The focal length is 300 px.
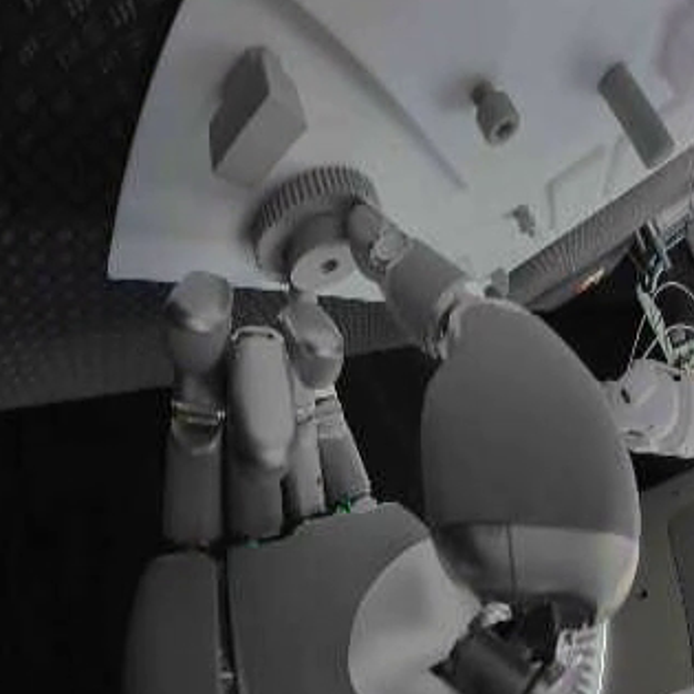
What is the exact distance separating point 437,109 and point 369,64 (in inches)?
1.17

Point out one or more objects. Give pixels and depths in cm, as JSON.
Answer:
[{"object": "gear", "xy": [309, 228], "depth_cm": 11.6}]

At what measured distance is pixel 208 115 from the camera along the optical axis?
0.07 m

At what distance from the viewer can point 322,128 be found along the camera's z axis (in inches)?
3.57

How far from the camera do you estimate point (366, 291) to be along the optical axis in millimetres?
232

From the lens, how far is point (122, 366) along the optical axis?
0.18 metres

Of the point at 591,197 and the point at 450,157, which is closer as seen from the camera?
the point at 450,157

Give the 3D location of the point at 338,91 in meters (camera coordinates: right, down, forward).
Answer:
(-0.004, -0.063, 0.079)

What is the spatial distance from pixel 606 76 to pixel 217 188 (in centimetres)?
16.1

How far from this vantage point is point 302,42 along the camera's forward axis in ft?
0.20

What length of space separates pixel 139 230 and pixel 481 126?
0.405 ft

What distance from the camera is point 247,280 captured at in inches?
6.15

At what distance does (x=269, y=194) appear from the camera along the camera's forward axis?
0.11m

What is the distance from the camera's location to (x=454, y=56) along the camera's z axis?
6.4cm

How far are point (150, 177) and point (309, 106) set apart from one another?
54mm

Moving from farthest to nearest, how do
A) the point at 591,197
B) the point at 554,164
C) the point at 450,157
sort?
the point at 591,197, the point at 554,164, the point at 450,157

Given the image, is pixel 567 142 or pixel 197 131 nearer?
pixel 197 131

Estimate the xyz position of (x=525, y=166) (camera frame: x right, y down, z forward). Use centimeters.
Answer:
(10.3, -8.5, 14.1)
